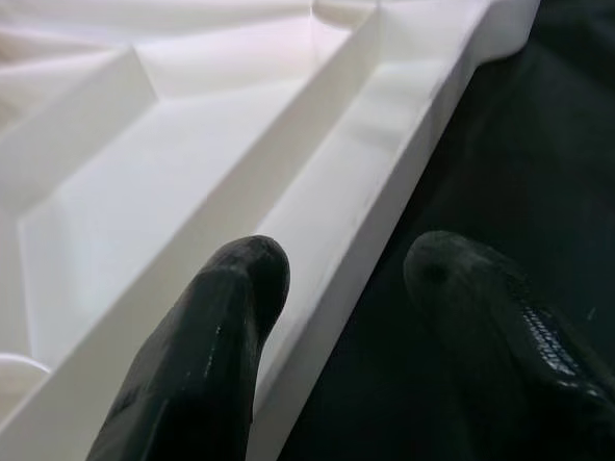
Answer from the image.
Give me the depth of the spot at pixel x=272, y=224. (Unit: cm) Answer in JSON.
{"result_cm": 16.1}

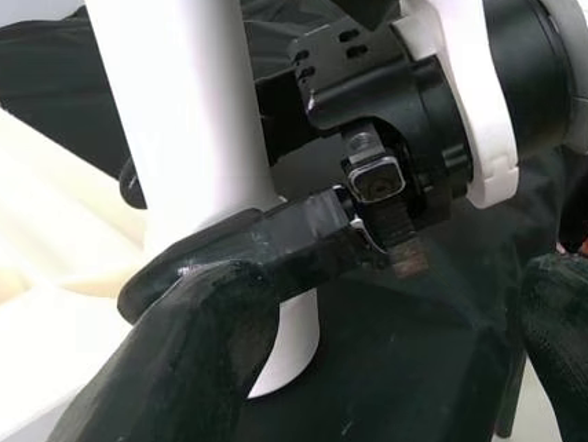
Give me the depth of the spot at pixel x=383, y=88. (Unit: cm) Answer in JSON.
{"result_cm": 12.5}

